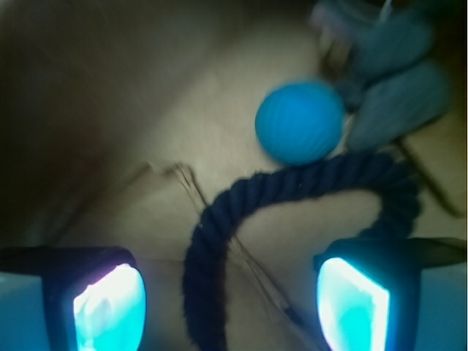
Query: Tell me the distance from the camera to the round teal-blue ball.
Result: 10 cm
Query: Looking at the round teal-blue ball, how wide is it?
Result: 4 cm
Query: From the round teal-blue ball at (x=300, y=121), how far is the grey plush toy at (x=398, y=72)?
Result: 5 cm
